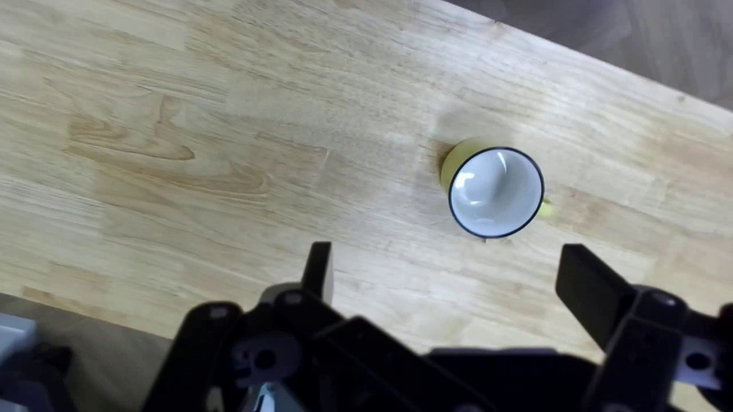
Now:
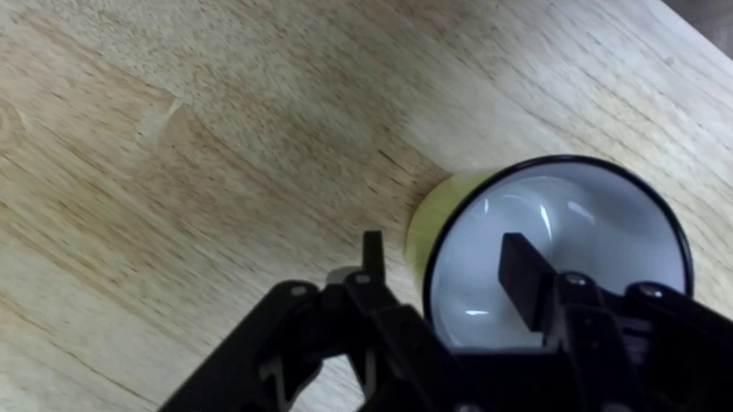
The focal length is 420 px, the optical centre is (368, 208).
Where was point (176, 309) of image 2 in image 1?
[352, 234]
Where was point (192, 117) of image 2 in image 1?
[336, 154]
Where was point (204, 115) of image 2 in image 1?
[341, 152]
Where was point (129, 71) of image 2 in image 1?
[305, 144]
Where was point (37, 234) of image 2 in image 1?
[289, 219]
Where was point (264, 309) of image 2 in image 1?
on the gripper
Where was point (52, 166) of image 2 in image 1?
[287, 191]
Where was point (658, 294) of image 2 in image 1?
on the gripper
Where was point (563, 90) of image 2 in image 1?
[496, 92]
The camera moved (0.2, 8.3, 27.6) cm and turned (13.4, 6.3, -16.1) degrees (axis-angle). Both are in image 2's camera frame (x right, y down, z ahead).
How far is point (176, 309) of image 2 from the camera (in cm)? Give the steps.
Same point in image 1: (352, 234)
Lens distortion: small
Without the rotation = (352, 234) rotated by (-13.4, -6.3, 16.1) degrees = (283, 323)
Shift in x = 283 - 176 = 107 px
Pixels from centre = 283 - 368 = -85 px
Depth = (focal length × move right - pixels from centre × move ahead) / shift = (420 × 0.2 - (-85) × 27.6) / 107 = (84 - (-2346)) / 107 = 2430 / 107 = 22.7 cm
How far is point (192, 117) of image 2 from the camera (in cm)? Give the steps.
Same point in image 1: (336, 154)
Lens distortion: small
Without the rotation = (336, 154) rotated by (-13.4, -6.3, 16.1) degrees = (292, 238)
Shift in y = 238 - 117 = 121 px
Pixels from centre = 238 - 208 = 30 px
Depth = (focal length × move down - pixels from centre × move ahead) / shift = (420 × 8.3 - 30 × 27.6) / 121 = (3486 - 828) / 121 = 2658 / 121 = 22.0 cm
